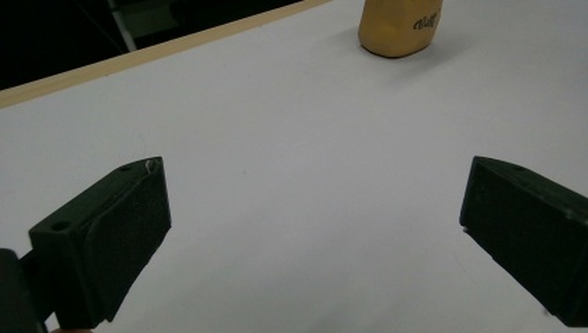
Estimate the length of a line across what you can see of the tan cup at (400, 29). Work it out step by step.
Physical size ≈ 7.8 cm
Endpoints: (359, 29), (436, 29)
Size in the image = 436 - 359 = 77 px
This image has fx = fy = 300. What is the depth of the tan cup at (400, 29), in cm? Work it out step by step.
Distance = focal length × physical size / size in the image = 300 × 7.8 / 77 = 30.4 cm
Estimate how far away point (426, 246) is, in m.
0.17
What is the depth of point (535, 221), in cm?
7.1
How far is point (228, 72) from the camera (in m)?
0.32
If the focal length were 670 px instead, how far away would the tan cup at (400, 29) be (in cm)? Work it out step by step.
Distance = focal length × physical size / size in the image = 670 × 7.8 / 77 = 67.9 cm
